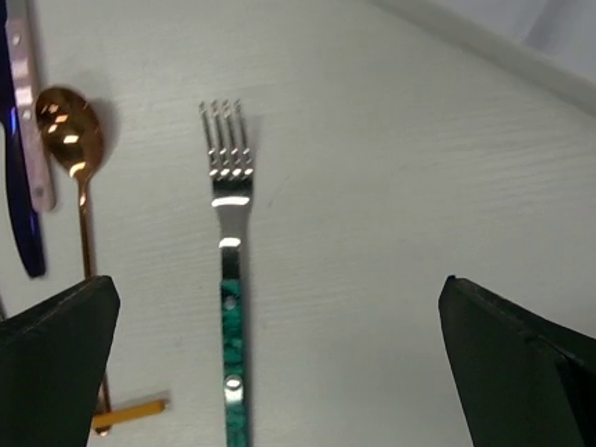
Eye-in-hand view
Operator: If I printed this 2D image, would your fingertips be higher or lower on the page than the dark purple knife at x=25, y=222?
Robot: In the 2D image, the fingertips appear lower than the dark purple knife at x=25, y=222.
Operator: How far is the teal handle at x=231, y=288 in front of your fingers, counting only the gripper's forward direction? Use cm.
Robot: 8.6 cm ahead.
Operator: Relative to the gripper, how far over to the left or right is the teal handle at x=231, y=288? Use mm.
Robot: Roughly 24 mm to the left.
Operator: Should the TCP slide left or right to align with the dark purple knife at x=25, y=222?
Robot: Should be left.
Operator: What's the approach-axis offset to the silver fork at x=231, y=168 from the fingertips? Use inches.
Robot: That'd be 5.5 in.
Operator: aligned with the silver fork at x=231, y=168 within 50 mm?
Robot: no
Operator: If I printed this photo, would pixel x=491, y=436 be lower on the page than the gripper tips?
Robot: Yes.
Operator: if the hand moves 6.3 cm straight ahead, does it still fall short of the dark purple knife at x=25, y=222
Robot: yes
